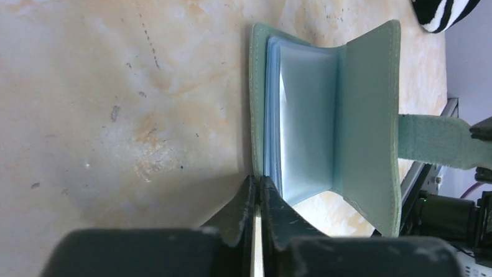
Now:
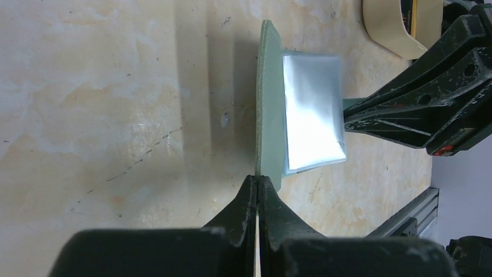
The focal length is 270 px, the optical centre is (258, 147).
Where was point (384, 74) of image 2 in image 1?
[357, 4]
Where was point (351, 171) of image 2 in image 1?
hidden
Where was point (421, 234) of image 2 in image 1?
[442, 166]
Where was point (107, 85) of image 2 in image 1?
out of view
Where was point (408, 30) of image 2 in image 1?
out of view
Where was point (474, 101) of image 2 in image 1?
out of view
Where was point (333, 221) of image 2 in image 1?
hidden
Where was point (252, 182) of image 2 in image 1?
on the gripper
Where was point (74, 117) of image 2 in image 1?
out of view
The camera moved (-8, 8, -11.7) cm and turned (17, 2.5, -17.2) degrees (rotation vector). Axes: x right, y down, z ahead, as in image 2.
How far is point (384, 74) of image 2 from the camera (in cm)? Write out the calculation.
Match in image 1: (357, 4)
Lens distortion: small
Corrected for the turn = (357, 4) rotated by (-17, -2.5, 17.2) degrees = (359, 124)
Disparity in y = 124 - 74 = 50 px
Pixels from centre = 124 - 147 = -23 px
Depth = (focal length × move down - pixels from centre × move ahead) / disparity = (270 × 8 - (-23) × (-11.7)) / 50 = (2160 - 269.1) / 50 = 1890.9 / 50 = 37.8 cm
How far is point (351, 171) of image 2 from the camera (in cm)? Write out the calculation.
Match in image 1: hidden, so can't triangulate
Depth by eye ≈ 31.9 cm
